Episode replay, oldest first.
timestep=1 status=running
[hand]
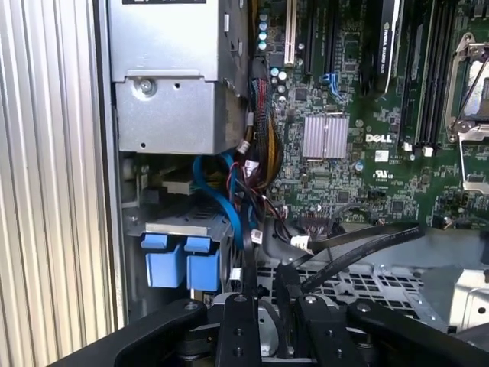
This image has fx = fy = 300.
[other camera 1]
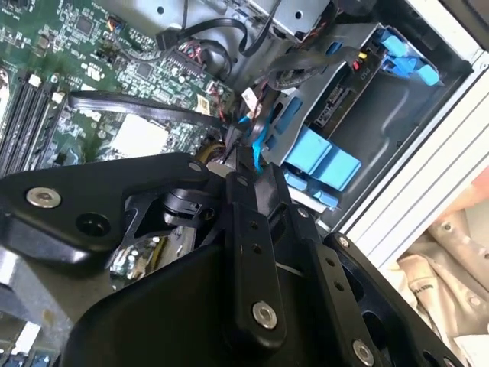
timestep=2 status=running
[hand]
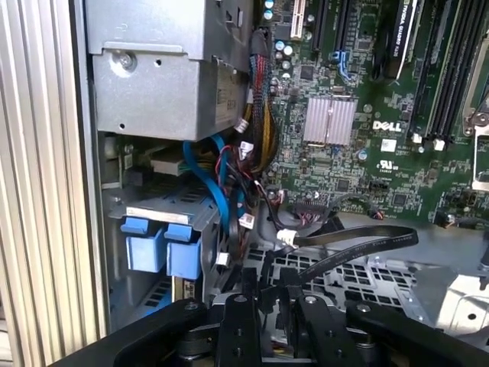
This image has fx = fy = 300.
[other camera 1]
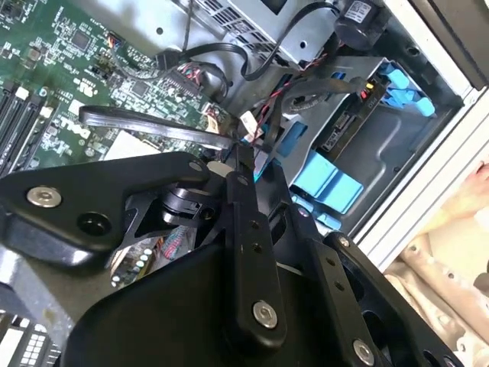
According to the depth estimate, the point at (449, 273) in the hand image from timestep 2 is 24.1 centimeters from the camera.
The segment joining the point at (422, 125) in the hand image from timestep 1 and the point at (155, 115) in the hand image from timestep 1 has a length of 25.4 centimeters.
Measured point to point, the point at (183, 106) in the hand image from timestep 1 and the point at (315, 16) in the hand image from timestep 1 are 18.9 centimeters apart.
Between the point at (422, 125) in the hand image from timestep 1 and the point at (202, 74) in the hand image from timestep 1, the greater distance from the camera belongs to the point at (422, 125) in the hand image from timestep 1.
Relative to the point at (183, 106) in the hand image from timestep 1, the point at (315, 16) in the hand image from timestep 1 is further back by 10.7 centimeters.
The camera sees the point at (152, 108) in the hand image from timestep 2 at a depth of 17.0 centimeters.
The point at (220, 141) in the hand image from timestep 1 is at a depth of 20.3 centimeters.
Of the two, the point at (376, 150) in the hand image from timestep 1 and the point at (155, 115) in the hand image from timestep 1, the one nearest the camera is the point at (155, 115) in the hand image from timestep 1.
